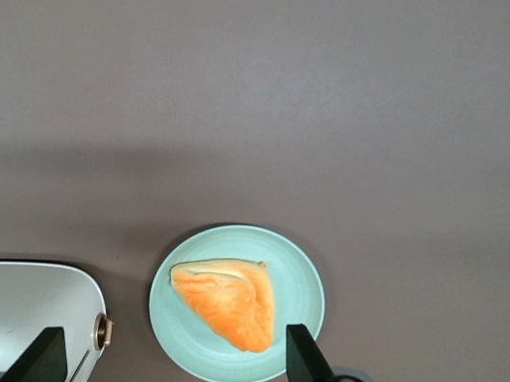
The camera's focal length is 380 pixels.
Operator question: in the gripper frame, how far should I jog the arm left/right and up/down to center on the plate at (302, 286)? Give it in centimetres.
12 cm to the right, then 8 cm down.
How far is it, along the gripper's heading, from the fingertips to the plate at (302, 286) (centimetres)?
27 cm.
